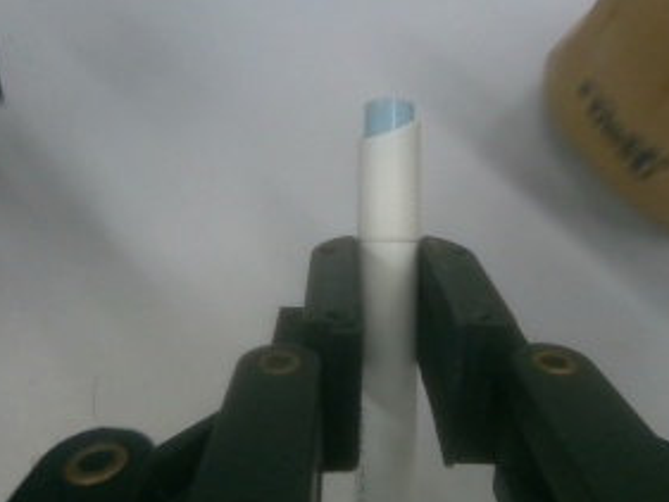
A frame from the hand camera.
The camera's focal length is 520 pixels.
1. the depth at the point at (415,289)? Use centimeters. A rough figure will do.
Roughly 9 cm.
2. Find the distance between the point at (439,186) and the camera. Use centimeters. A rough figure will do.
Roughly 18 cm.
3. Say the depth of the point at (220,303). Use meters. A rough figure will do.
Roughly 0.18 m.
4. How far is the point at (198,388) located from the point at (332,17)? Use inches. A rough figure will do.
Roughly 6 in.
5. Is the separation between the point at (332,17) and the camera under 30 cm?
Yes.
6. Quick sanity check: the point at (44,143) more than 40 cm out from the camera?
No.
